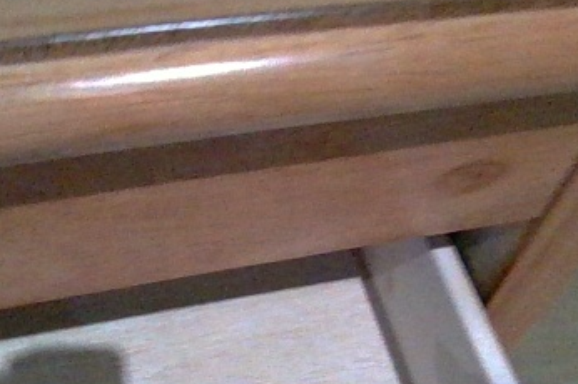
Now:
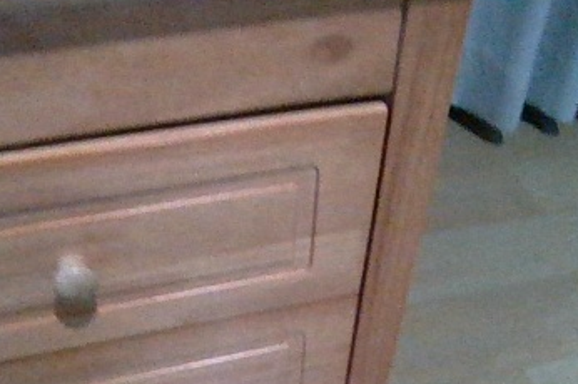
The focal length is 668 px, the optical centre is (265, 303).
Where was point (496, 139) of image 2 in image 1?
hidden
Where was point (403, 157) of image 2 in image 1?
[525, 282]
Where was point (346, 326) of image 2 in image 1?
out of view
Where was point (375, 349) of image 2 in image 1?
out of view
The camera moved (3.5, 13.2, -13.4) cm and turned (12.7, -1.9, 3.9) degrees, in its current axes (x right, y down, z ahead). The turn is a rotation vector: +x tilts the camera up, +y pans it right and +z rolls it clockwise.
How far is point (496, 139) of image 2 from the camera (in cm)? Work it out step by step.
In image 1: hidden, so can't triangulate
Depth by eye ~ 108.0 cm
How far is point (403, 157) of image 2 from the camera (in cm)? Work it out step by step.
In image 1: (525, 282)
Lens distortion: small
Without the rotation = (525, 282) rotated by (-12.7, 1.9, -3.9) degrees = (558, 413)
Disparity in y = 413 - 157 = 256 px
Pixels from centre = 413 - 303 = 110 px
Depth = (focal length * move down - pixels from centre * move ahead) / disparity = (668 * 13.2 - 110 * (-13.4)) / 256 = (8817.6 - (-1474)) / 256 = 10291.6 / 256 = 40.2 cm
